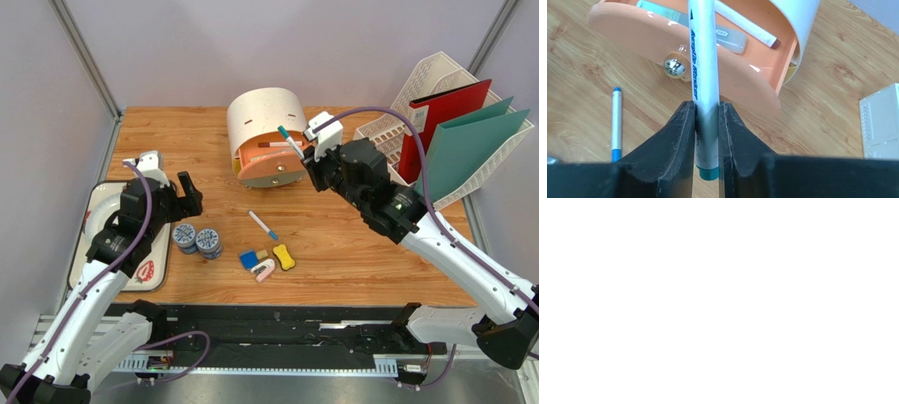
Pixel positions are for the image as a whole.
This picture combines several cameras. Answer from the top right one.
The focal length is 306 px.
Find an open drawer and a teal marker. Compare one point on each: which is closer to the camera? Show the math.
Open drawer: at (640, 39), depth: about 27.9 cm
Teal marker: at (701, 10), depth: about 13.9 cm
Compare the depths: 13.9 < 27.9
Closer: teal marker
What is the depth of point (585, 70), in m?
0.473
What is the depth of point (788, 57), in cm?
29.9
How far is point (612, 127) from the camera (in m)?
0.441
